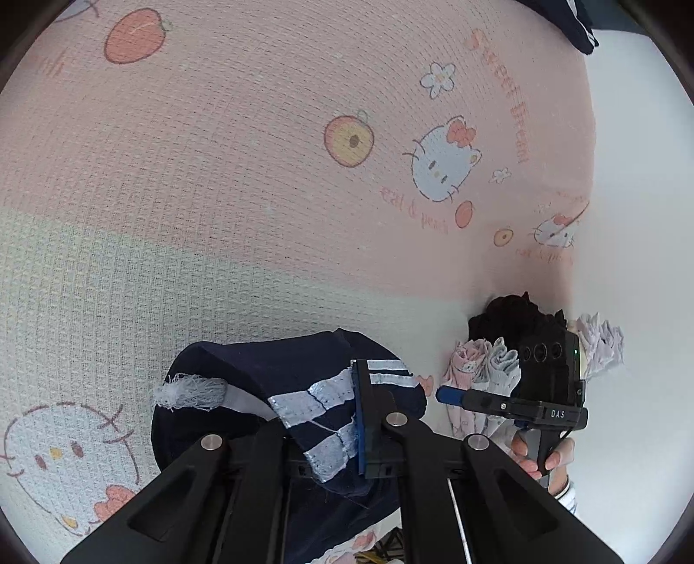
Query: What is the Euclidean distance between the spot at pixel (268, 119) and the spot at pixel (297, 316)? I need it in centimetres.
Result: around 18.6 centimeters
Query: What is the Euclidean distance between the spot at pixel (458, 461) and the spot at pixel (182, 198)? I need it in centimetres.
Result: around 21.0 centimeters
Query: What is the Euclidean distance between the spot at pixel (152, 379) and the spot at pixel (175, 136)? I need it in centimetres.
Result: around 17.4 centimeters
Query: Along the viewing direction, how far away is the spot at pixel (152, 379)? I need it in centimetres.
Result: around 12.8 centimeters
Query: Less than 8 centimeters between the lens and the spot at pixel (230, 331)?
Result: no
Query: What distance is the spot at pixel (458, 461) from the camera at? I need it in centimetres.
Result: around 6.3 centimeters
Query: Pick the nearer of the spot at pixel (297, 316) and the spot at pixel (182, 198).
Result: the spot at pixel (182, 198)
